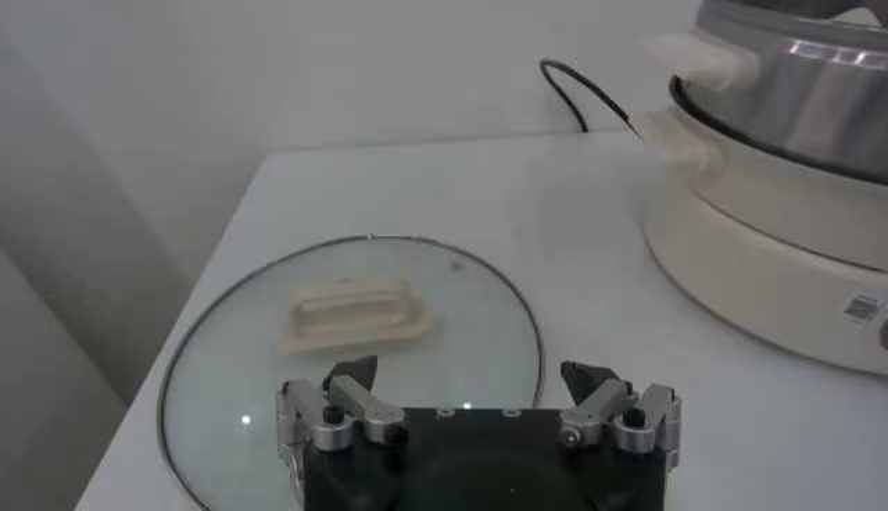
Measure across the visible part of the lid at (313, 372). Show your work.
Actual size ≈ 28.6 cm
Edges: (160, 440), (512, 286)
Size in the image = √((512 - 160)² + (440 - 286)²) = 384 px
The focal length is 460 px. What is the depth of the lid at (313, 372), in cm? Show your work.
Distance = focal length · actual size / size in the image = 460 · 28.6 / 384 = 34.3 cm
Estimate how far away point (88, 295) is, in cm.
76.1
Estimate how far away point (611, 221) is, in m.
0.490
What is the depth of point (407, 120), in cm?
63.0
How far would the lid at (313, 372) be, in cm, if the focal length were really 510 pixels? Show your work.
Distance = focal length · actual size / size in the image = 510 · 28.6 / 384 = 38.0 cm
